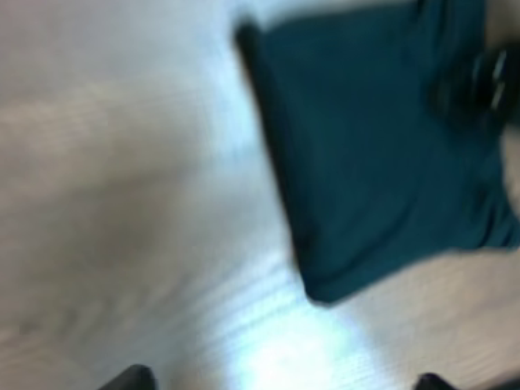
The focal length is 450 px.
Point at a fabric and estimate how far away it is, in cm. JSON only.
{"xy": [390, 176], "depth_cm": 37.8}
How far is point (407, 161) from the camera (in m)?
0.380
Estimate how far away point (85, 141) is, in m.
0.332
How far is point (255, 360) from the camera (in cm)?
40.0
